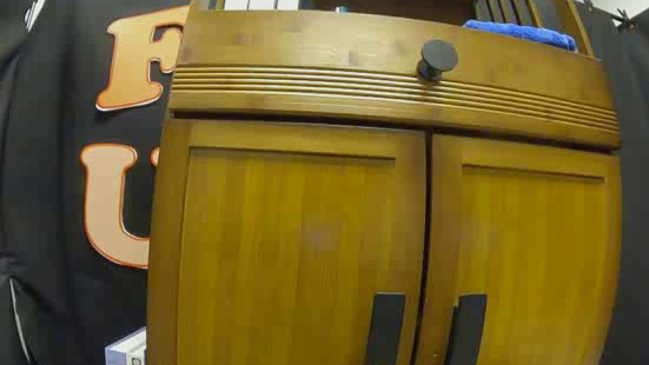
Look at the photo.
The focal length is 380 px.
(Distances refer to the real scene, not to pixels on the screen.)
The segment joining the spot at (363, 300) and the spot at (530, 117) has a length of 0.295 m.
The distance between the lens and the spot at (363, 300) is 0.350 m.
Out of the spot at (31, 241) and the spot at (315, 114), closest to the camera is the spot at (315, 114).
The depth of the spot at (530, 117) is 0.384 m.
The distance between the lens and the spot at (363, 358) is 0.341 m.
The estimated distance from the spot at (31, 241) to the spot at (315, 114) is 0.819 m.
